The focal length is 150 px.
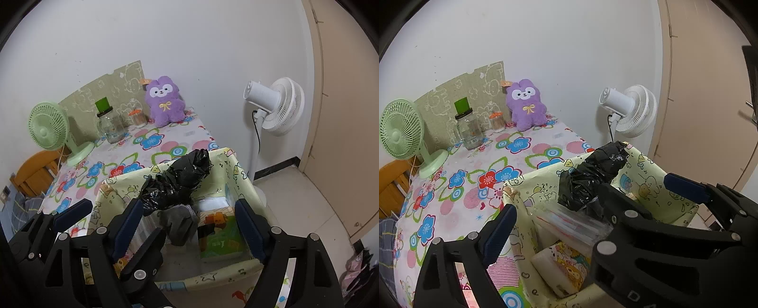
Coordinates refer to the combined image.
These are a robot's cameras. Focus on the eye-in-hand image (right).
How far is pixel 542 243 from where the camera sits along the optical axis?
181mm

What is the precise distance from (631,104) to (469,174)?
714mm

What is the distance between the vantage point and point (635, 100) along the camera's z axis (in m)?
0.61

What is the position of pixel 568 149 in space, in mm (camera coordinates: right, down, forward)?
(-4, -44, 394)

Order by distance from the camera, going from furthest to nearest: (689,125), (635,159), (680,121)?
(680,121) > (689,125) > (635,159)

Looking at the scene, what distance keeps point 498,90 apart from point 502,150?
0.955 ft

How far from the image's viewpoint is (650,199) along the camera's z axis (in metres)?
0.19

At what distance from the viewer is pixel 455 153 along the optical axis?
44.5cm

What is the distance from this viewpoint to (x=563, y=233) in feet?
0.48

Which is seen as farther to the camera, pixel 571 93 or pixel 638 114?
pixel 571 93

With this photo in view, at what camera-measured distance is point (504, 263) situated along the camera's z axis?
0.570 ft

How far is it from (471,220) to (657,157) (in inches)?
54.23

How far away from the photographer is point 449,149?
1.582 feet

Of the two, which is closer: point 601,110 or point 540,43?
point 540,43

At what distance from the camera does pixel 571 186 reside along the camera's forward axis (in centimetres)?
16.1

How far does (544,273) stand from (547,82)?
0.68 m

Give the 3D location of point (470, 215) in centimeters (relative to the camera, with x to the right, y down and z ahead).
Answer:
(-21.1, 10.5, 24.2)
